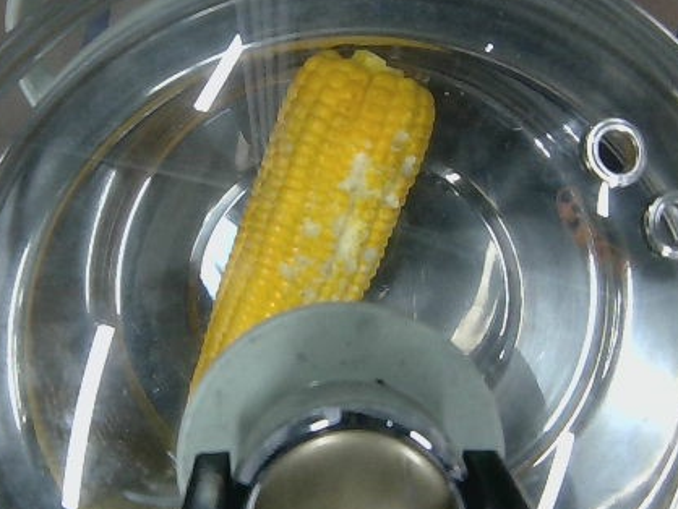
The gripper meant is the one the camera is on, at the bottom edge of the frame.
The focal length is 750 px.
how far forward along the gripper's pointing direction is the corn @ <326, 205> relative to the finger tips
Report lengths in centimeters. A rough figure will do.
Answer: The fingertips would draw level with the corn @ <326, 205> after a forward move of 9 centimeters.
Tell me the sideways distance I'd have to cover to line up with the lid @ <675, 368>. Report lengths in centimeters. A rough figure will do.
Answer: Measured left/right from the fingertips, the lid @ <675, 368> sits 10 centimeters right.
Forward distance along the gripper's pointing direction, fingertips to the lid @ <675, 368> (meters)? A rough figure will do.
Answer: The approach depth from the fingertips to the lid @ <675, 368> is about 0.06 meters.
